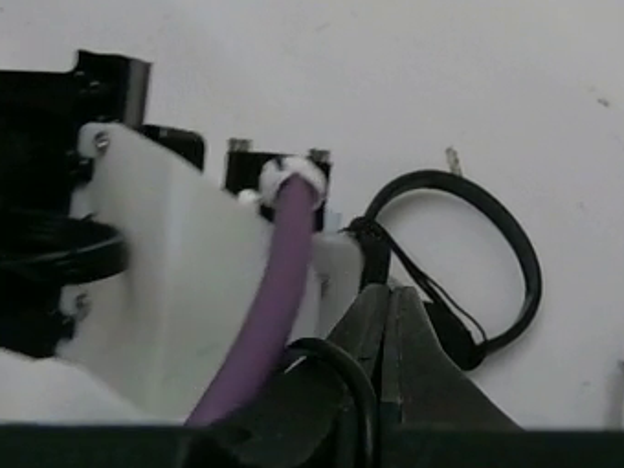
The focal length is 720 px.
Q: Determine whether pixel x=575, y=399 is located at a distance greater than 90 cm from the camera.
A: Nope.
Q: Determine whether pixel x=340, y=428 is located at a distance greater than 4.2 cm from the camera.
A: Yep.
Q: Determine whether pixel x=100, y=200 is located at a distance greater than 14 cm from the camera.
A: Yep.
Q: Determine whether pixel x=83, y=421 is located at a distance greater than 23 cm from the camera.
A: Yep.
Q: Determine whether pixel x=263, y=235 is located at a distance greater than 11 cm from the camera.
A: Yep.
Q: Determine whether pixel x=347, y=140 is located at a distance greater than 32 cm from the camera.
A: Yep.
